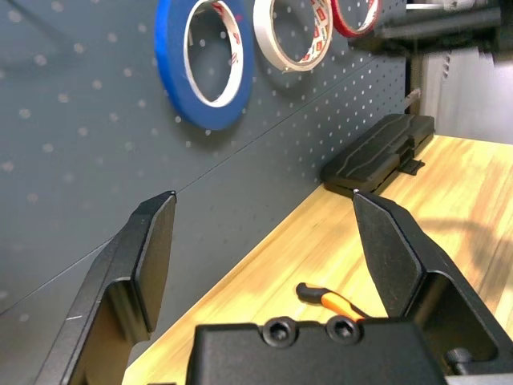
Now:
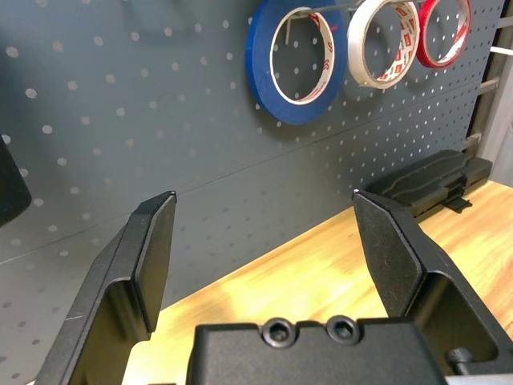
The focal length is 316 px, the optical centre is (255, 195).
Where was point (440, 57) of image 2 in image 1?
[360, 24]
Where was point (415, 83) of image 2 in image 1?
[342, 56]
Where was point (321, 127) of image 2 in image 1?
[256, 124]
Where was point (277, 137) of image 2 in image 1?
[208, 147]
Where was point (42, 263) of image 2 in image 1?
out of view
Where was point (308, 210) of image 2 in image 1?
[265, 211]
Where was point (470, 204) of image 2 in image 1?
[423, 164]
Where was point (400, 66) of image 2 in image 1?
[320, 42]
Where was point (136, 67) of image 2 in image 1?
[13, 111]
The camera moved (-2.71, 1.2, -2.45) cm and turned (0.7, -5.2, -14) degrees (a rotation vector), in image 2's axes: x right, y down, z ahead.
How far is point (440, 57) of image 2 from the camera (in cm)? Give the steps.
Same point in image 1: (360, 24)
Lens distortion: small
Without the rotation = (360, 24) rotated by (-0.7, 5.2, 14) degrees = (432, 57)
Shift in x = 432 - 440 = -8 px, too small to triangulate
Estimated depth ≈ 43.2 cm
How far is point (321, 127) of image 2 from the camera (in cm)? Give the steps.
Same point in image 1: (256, 124)
Lens distortion: small
Without the rotation = (256, 124) rotated by (-0.7, 5.2, 14) degrees = (301, 133)
Shift in x = 301 - 321 = -20 px
Pixels from centre = 301 - 255 = 46 px
Depth = (focal length × move right - pixels from centre × move ahead) / shift = (316 × (-2.71) - 46 × (-2.45)) / (-20) = (-856.36 - (-112.7)) / (-20) = -743.66 / (-20) = 37.2 cm
